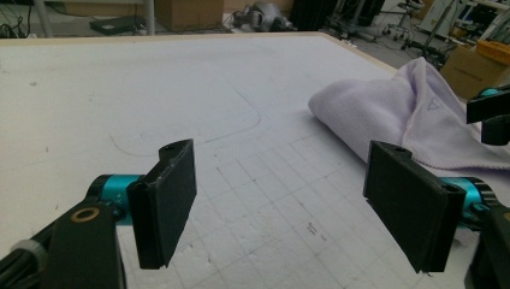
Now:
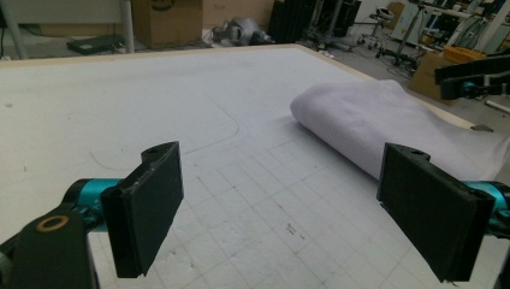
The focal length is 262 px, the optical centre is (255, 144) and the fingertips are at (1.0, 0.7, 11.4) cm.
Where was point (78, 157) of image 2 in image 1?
[99, 140]
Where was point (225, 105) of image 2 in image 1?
[247, 93]
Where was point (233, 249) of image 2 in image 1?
[252, 246]
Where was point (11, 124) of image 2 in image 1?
[34, 103]
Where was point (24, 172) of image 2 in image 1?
[46, 153]
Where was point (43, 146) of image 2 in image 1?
[65, 127]
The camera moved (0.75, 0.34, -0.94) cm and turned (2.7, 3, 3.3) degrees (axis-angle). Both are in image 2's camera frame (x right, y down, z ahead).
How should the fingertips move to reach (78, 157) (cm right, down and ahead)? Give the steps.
Match in image 1: (99, 140)
Lens distortion: small
Corrected for the turn = (99, 140) rotated by (-2.7, -3, -3.3) degrees = (80, 162)
Shift in y = 162 - 157 = 5 px, too small to triangulate
Depth by eye ≈ 21.0 cm
Right of the camera = (x - centre x) * depth / focal length = (78 - 255) * 21.0 / 262 = -14.2 cm
Down from the camera = (y - centre y) * depth / focal length = (157 - 144) * 21.0 / 262 = 1.0 cm
From the fingertips = (right, down, depth) - fingertips = (-14.2, 1.0, 21.0) - (1.0, 0.7, 11.4) = (-15.2, 0.3, 9.6) cm
Would the fingertips close on that exact spot? no
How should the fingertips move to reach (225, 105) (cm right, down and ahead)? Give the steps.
Match in image 1: (247, 93)
Lens distortion: small
Corrected for the turn = (247, 93) rotated by (-2.7, -3, -3.3) degrees = (231, 106)
Shift in x = 231 - 225 = 6 px, too small to triangulate
Depth by eye ≈ 32.2 cm
Right of the camera = (x - centre x) * depth / focal length = (225 - 255) * 32.2 / 262 = -3.7 cm
Down from the camera = (y - centre y) * depth / focal length = (105 - 144) * 32.2 / 262 = -4.8 cm
From the fingertips = (right, down, depth) - fingertips = (-3.7, -4.8, 32.2) - (1.0, 0.7, 11.4) = (-4.7, -5.5, 20.8) cm
Would the fingertips close on that exact spot? no
